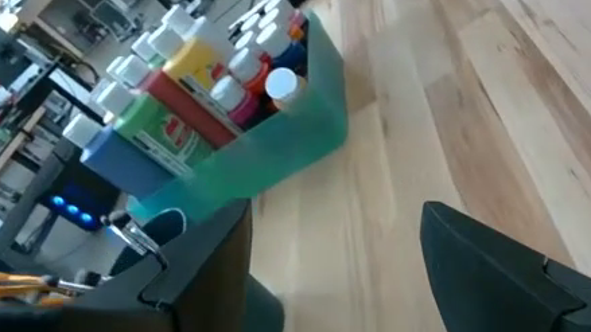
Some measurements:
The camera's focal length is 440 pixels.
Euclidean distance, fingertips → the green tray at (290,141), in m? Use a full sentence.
The gap between the jaw tips and the green tray at (290,141) is about 0.284 meters.
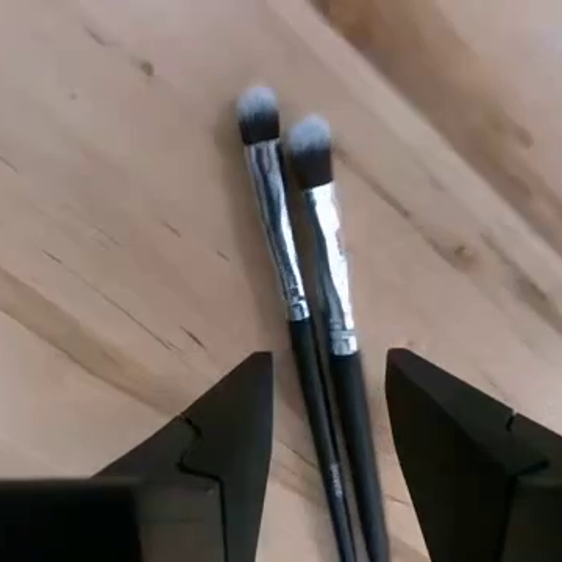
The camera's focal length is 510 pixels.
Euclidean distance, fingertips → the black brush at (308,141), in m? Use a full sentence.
The gap between the jaw tips and the black brush at (308,141) is about 0.048 meters.
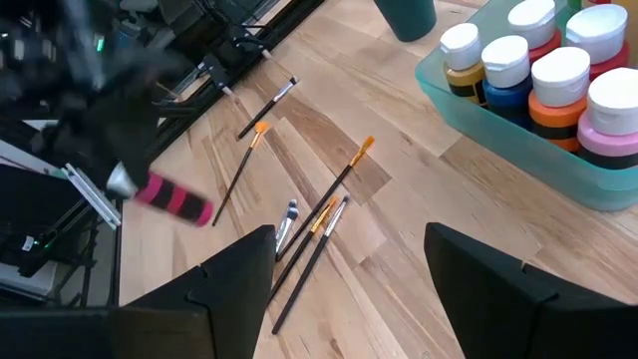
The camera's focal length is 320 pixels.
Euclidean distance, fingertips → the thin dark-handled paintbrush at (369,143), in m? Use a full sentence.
The gap between the jaw tips and the thin dark-handled paintbrush at (369,143) is about 0.268 meters.
